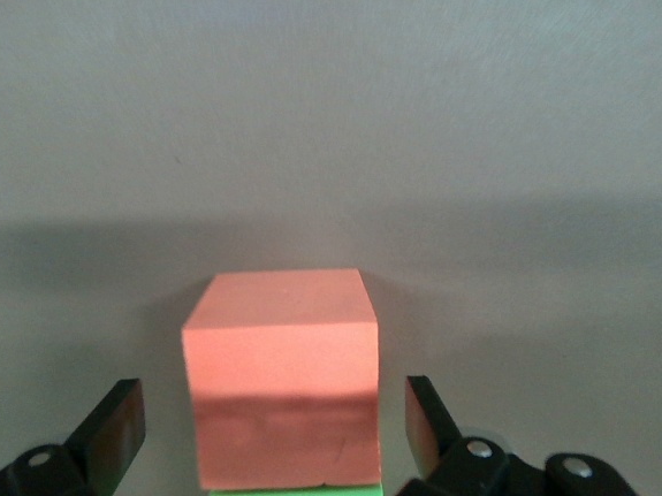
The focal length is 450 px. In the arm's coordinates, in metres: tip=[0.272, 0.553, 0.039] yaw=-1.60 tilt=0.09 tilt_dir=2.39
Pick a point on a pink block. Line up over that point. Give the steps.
Pink block: at (281, 343)
Going straight down, the gripper lands at: (276, 383)
Error right in the picture: about 0.005 m
Error up in the picture: about 0.027 m
Picture right, in the arm's axes = (cos(yaw), sin(yaw)) = (cos(-1.60), sin(-1.60)) = (-0.029, -1.000)
Picture up, in the arm's axes = (-sin(yaw), cos(yaw)) = (1.000, -0.029)
Move = error right * picture right + error up * picture up = 0.005 * (-0.029, -1.000) + 0.027 * (1.000, -0.029) = (0.027, -0.006) m
Goal = tip + move = (0.272, 0.553) + (0.027, -0.006) = (0.299, 0.547) m
Distance to move = sqrt(0.027^2 + (-0.006)^2) = 0.028 m
Lined up before moving (within 0.02 m)? 0.028 >= 0.02, so no
